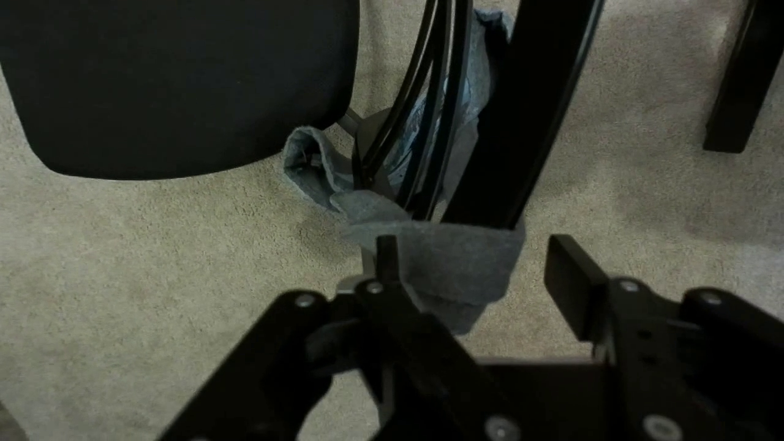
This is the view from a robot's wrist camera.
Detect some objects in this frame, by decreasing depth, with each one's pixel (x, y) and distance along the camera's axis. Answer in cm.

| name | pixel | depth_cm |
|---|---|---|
| black table leg | [756, 54] | 85.0 |
| black chair | [141, 89] | 53.9 |
| black table leg | [518, 127] | 14.9 |

